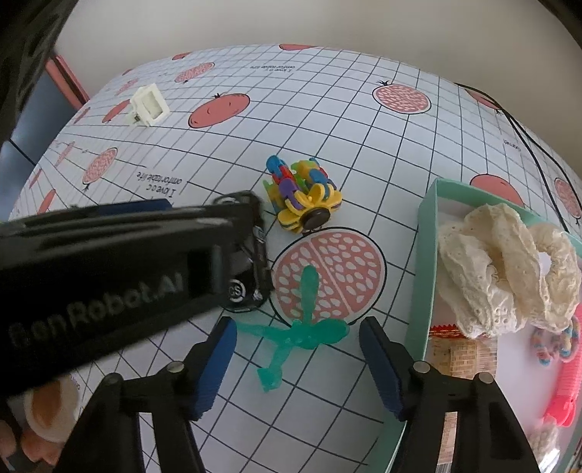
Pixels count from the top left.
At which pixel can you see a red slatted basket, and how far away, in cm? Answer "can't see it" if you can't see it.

can't see it

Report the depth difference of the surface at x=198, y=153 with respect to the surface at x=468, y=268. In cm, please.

~11.1 cm

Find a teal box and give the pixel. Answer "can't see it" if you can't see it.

x=422, y=264

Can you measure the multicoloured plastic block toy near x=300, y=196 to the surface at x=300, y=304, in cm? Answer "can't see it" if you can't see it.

~5.9 cm

